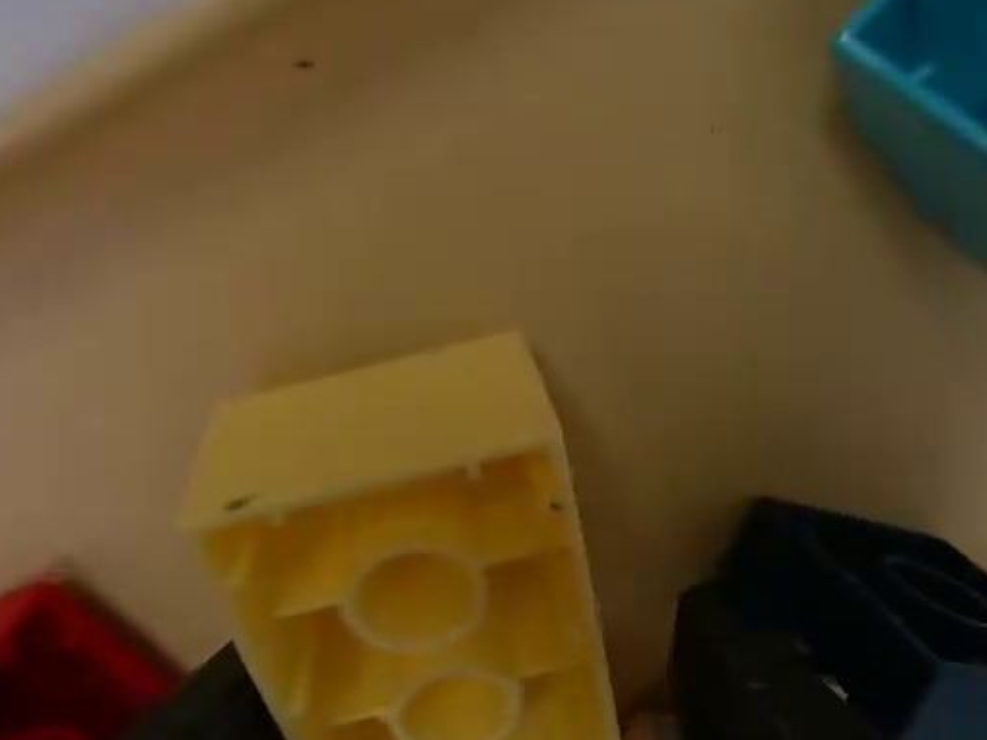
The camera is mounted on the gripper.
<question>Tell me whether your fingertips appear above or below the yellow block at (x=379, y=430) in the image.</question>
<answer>Below.</answer>
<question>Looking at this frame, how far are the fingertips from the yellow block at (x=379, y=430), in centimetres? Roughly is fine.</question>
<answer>4 cm.</answer>
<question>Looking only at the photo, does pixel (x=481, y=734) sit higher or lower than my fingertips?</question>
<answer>Lower.</answer>
